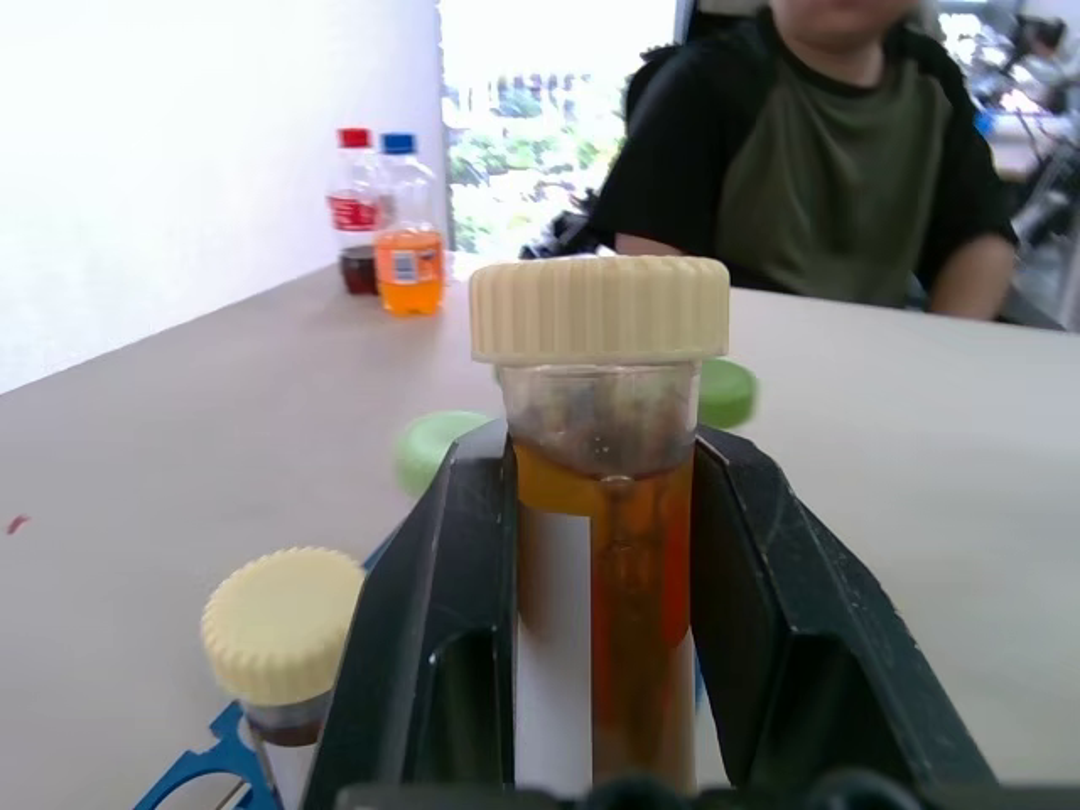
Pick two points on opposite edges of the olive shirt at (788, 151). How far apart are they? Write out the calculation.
True size ≈ 50.6 cm
Endpoints: (629, 130), (1000, 181)
Size in the image = √((1000 - 629)² + (181 - 130)²) = 374 px
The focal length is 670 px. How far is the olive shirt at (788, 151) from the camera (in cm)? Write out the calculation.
Distance = focal length · true size / size in the image = 670 · 50.6 / 374 = 90.6 cm
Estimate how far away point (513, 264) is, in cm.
7.4
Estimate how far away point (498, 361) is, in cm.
7.7
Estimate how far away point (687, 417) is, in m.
0.080
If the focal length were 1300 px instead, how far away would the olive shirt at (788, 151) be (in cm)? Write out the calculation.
Distance = focal length · true size / size in the image = 1300 · 50.6 / 374 = 175.9 cm
